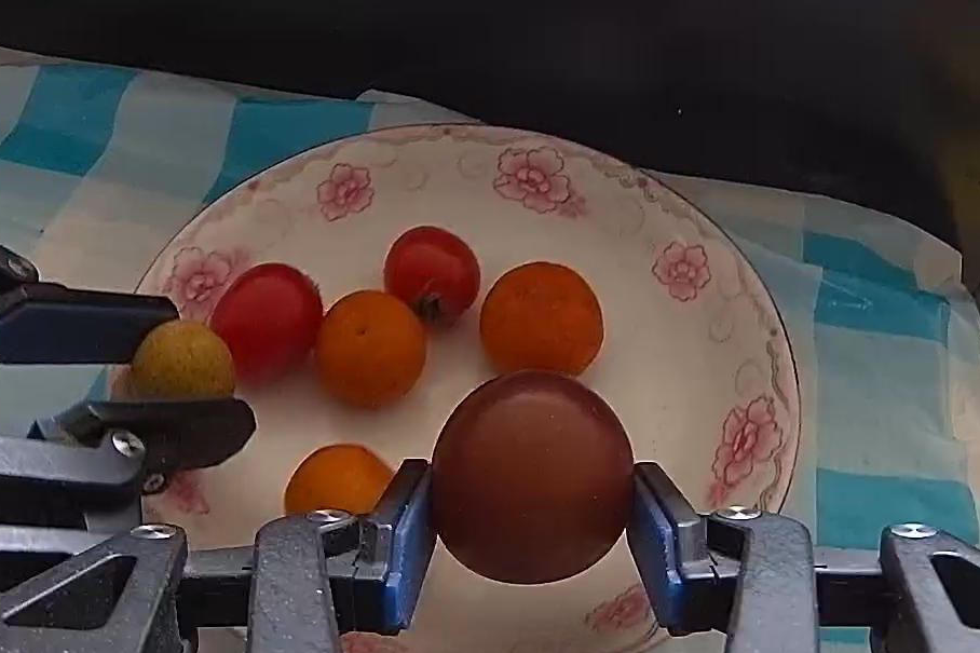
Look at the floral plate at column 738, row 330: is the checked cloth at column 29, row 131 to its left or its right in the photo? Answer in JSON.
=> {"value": "left"}
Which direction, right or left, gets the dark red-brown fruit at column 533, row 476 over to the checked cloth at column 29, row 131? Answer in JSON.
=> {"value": "left"}
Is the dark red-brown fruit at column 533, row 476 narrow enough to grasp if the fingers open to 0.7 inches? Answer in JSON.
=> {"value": false}
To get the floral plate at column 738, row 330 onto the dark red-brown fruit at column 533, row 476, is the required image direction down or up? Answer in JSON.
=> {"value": "down"}
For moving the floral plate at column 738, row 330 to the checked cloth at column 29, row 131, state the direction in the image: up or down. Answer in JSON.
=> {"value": "up"}
